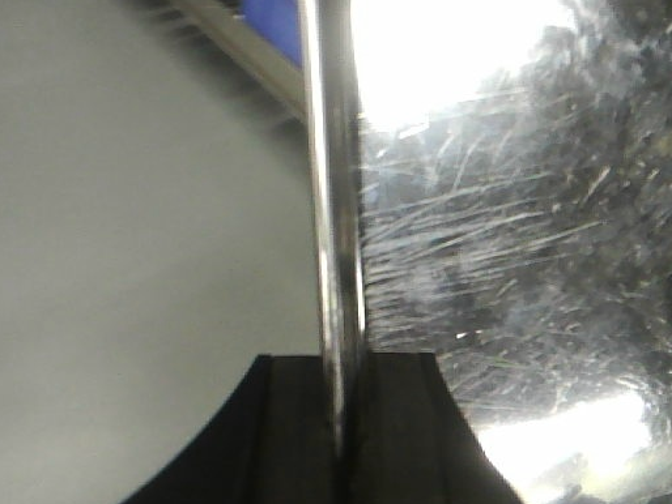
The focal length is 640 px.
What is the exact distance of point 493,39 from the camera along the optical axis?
0.143 m

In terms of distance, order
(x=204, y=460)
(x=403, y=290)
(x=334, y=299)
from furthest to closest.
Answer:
(x=403, y=290) → (x=334, y=299) → (x=204, y=460)

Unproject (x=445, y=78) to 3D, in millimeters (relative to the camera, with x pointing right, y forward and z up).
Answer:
(25, 144, 39)

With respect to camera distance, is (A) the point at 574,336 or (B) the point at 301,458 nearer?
(B) the point at 301,458

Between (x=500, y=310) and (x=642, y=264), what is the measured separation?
0.133ft

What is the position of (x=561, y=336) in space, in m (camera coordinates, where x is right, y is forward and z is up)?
(0.057, 0.167, -0.021)

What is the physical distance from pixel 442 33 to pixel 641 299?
0.088m

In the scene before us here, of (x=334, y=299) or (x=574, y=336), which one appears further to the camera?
(x=574, y=336)

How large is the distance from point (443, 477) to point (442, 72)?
0.095 m

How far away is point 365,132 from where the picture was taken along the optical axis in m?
0.140

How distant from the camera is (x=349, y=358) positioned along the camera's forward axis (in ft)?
0.337

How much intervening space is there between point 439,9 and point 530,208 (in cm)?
5.2

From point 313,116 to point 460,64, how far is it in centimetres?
3.9

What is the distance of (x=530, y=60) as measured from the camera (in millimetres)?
146

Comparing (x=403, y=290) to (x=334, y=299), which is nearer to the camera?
(x=334, y=299)

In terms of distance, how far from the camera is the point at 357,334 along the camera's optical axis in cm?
11.9

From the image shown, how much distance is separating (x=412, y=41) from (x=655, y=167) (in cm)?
7.2

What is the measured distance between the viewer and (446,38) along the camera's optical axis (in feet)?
0.462

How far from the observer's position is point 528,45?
0.145 metres

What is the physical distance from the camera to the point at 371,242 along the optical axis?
0.147 metres

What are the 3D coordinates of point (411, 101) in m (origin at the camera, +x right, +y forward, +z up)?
(0.017, 0.143, 0.034)

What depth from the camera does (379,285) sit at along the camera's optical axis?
5.92 inches

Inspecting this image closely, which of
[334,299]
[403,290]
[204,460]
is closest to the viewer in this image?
[204,460]
